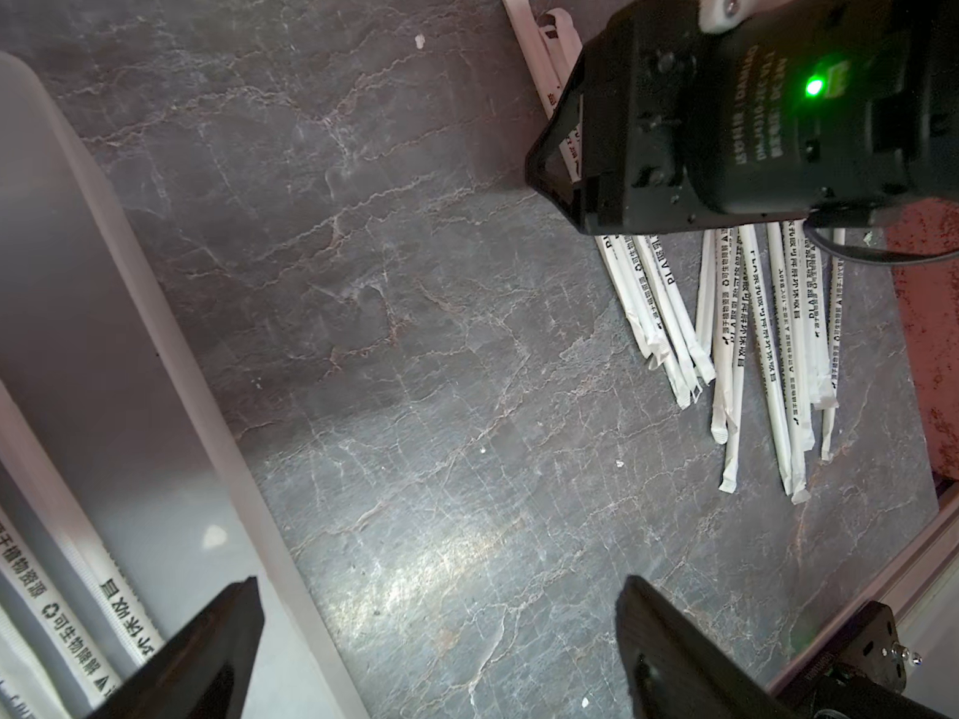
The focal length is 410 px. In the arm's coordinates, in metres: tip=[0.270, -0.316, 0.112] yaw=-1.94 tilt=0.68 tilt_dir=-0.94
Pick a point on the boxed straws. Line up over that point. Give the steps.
Boxed straws: at (49, 491)
Going straight down, the gripper lands at: (347, 504)
Gap right in the image ≈ -0.104 m
Gap up in the image ≈ 0.014 m
Image right, in the arm's axes = (cos(yaw), sin(yaw)) = (cos(-1.94), sin(-1.94)) = (-0.361, -0.933)
Image up, in the arm's axes = (-sin(yaw), cos(yaw)) = (0.933, -0.361)
Move = gap right × image right + gap up × image up = -0.104 × (-0.361, -0.933) + 0.014 × (0.933, -0.361) = (0.051, 0.092) m
Goal = tip + move = (0.270, -0.316) + (0.051, 0.092) = (0.321, -0.224) m
Length of the move = √(0.051² + 0.092²) = 0.105 m
Lined up to begin with (within 0.02 m)? 0.105 ≥ 0.02, so no
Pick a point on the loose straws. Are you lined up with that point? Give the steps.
Loose straws: at (742, 331)
Going straight down, the gripper lands at: (347, 504)
Gap right in the image ≈ 0.284 m
Gap up in the image ≈ 0.091 m
Image right, in the arm's axes = (cos(yaw), sin(yaw)) = (cos(-1.94), sin(-1.94)) = (-0.361, -0.933)
Image up, in the arm's axes = (-sin(yaw), cos(yaw)) = (0.933, -0.361)
Move = gap right × image right + gap up × image up = 0.284 × (-0.361, -0.933) + 0.091 × (0.933, -0.361) = (-0.018, -0.298) m
Goal = tip + move = (0.270, -0.316) + (-0.018, -0.298) = (0.252, -0.614) m
Length of the move = √((-0.018)² + (-0.298)²) = 0.299 m
Lined up (within 0.02 m)? 0.299 ≥ 0.02, so no
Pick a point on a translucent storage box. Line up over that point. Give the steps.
Translucent storage box: at (183, 356)
Going straight down, the gripper lands at: (347, 504)
Gap right in the image ≈ -0.066 m
Gap up in the image ≈ 0.060 m
Image right, in the arm's axes = (cos(yaw), sin(yaw)) = (cos(-1.94), sin(-1.94)) = (-0.361, -0.933)
Image up, in the arm's axes = (-sin(yaw), cos(yaw)) = (0.933, -0.361)
Move = gap right × image right + gap up × image up = -0.066 × (-0.361, -0.933) + 0.060 × (0.933, -0.361) = (0.080, 0.040) m
Goal = tip + move = (0.270, -0.316) + (0.080, 0.040) = (0.350, -0.276) m
Length of the move = √(0.080² + 0.040²) = 0.089 m
Lined up to begin with (within 0.02 m)? 0.089 ≥ 0.02, so no
